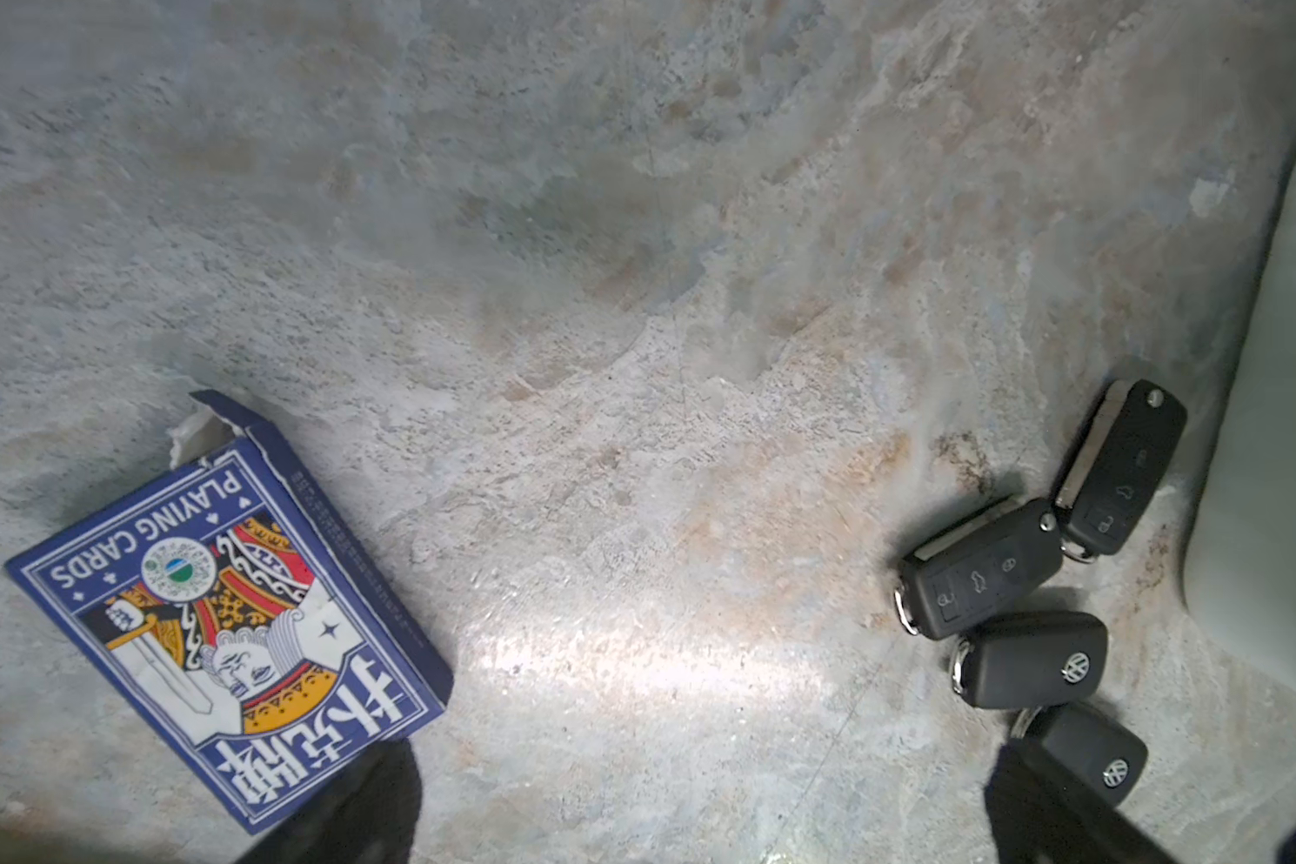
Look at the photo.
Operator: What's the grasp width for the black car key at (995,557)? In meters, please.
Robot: I'd estimate 0.033 meters.
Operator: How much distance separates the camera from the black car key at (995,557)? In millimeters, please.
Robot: Estimated at 210 millimeters.
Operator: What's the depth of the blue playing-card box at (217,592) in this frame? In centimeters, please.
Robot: Roughly 14.6 centimeters.
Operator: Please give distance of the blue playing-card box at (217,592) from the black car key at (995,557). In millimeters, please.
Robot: The distance is about 236 millimeters.
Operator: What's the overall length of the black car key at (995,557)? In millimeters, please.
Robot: It measures roughly 66 millimeters.
